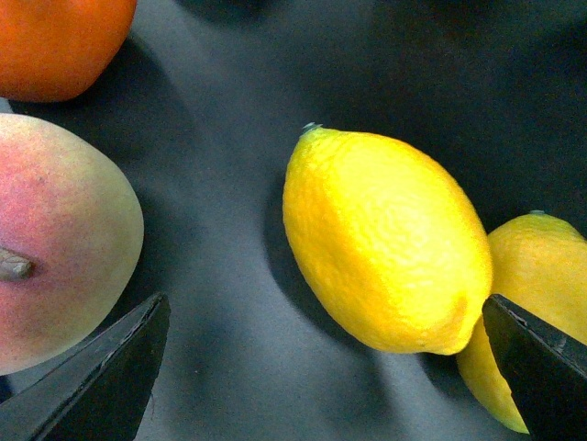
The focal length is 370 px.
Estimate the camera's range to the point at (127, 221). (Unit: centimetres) Approximately 12.7 cm.
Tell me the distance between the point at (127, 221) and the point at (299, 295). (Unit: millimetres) Somewhere around 76 mm.
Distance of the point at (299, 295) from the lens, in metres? About 0.160 m.
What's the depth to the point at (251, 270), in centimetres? Around 16.0 cm.
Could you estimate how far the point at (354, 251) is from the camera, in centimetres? I'd say 10.9 cm.
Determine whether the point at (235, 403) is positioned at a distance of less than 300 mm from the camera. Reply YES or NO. YES
